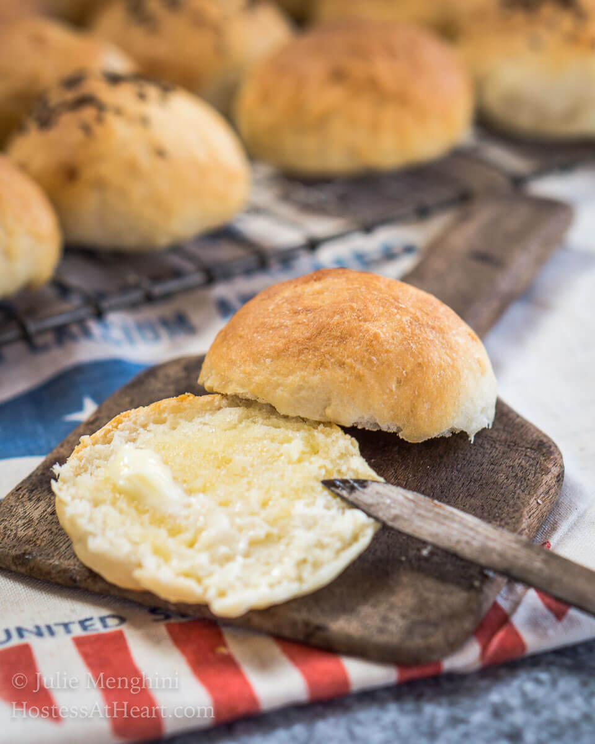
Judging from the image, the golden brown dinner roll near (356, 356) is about 70 mm long.
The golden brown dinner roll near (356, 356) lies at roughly 295 mm from the camera.
